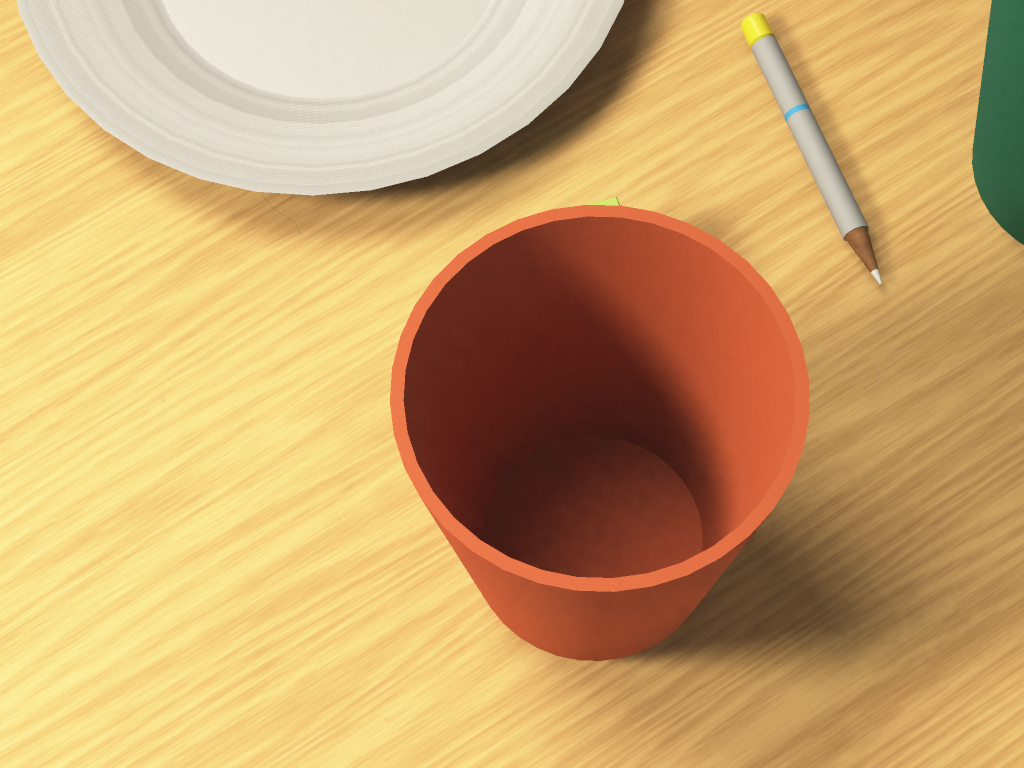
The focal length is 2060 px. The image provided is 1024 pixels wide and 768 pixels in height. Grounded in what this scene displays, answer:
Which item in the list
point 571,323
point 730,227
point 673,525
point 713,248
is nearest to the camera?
point 713,248

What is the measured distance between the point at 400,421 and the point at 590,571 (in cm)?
10.8

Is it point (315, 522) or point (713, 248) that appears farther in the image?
point (315, 522)

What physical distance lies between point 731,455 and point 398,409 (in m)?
0.098

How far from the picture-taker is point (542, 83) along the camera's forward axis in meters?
0.577

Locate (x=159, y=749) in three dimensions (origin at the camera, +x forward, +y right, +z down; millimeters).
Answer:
(523, -90, 93)

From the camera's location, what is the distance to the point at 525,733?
0.523 meters

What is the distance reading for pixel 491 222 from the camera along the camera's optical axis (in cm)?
58.0

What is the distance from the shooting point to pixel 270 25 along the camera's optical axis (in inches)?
23.72

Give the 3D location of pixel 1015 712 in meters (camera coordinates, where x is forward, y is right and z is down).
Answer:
(0.522, 0.128, 0.083)

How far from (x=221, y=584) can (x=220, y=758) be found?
0.151ft

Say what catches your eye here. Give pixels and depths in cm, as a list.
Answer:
- pen [810, 139]: 58.0 cm

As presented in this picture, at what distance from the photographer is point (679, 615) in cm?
49.6

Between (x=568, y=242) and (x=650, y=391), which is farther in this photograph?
(x=650, y=391)

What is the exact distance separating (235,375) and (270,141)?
6.8 cm

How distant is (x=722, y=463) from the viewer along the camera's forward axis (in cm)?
51.2

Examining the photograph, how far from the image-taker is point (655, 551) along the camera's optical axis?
1.762 feet

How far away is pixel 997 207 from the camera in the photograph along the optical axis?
22.44 inches
